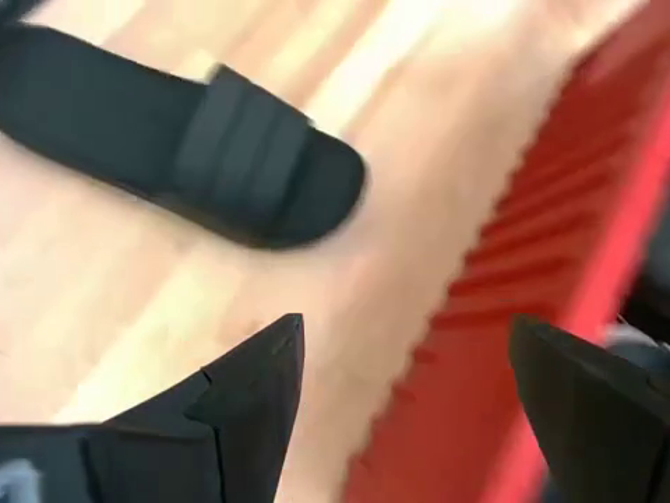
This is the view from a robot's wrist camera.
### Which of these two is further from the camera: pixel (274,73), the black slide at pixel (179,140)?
Pixel (274,73).

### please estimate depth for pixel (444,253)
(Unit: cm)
39.0 cm.

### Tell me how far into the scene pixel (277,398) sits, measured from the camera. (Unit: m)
It's roughly 0.082 m from the lens.

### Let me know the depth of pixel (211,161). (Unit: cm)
29.5 cm or so.

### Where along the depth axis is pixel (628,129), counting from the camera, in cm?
It's roughly 22.9 cm from the lens.

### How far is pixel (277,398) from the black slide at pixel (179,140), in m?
That's roughly 0.277 m.

